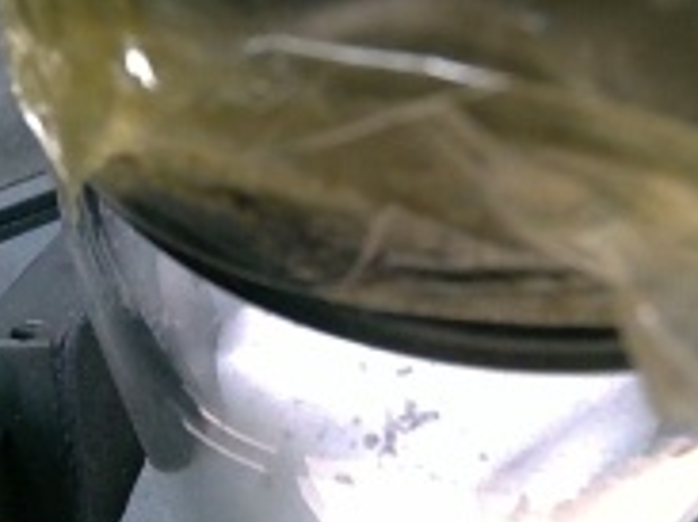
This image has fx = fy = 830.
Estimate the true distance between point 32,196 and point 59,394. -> 293 millimetres or so.
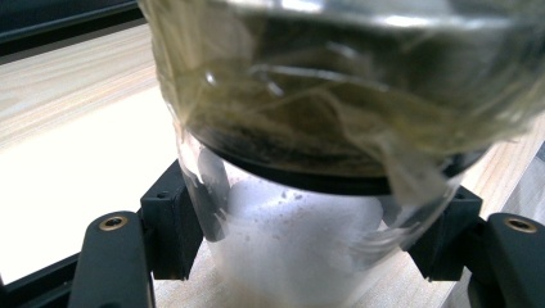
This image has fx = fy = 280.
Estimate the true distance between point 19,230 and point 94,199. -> 36 millimetres or so.
